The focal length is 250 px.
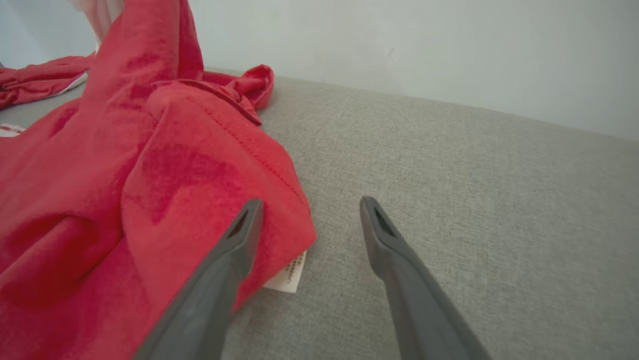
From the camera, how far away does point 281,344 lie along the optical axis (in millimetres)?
112

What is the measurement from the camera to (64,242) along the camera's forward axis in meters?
0.12

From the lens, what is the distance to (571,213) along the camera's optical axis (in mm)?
157

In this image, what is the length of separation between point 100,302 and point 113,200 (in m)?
0.05

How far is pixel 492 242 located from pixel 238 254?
14.2cm

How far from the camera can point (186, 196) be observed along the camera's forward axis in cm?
11.7

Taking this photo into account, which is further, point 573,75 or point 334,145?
point 573,75

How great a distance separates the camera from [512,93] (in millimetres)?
367

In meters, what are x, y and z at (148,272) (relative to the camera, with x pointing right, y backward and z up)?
(-0.077, -0.108, -0.033)

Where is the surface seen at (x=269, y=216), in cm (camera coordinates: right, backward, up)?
(-2.4, -11.7, -0.8)

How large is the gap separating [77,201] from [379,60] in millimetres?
433

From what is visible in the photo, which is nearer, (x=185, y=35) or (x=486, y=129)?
(x=185, y=35)

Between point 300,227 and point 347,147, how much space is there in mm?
104

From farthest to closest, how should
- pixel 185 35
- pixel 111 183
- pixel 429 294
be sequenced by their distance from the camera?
pixel 185 35 > pixel 111 183 > pixel 429 294

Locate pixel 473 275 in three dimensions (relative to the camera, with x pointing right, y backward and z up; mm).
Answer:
(82, -130, -41)

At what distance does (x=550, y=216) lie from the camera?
15.5 centimetres

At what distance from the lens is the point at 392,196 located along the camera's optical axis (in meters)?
0.17

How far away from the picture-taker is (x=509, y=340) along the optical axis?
110 mm

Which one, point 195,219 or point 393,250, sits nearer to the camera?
point 393,250

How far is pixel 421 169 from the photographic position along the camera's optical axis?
0.18 m

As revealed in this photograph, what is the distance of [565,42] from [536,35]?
0.04 metres

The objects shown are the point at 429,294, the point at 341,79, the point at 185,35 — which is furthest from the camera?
the point at 341,79

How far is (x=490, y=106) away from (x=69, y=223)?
51.4 centimetres
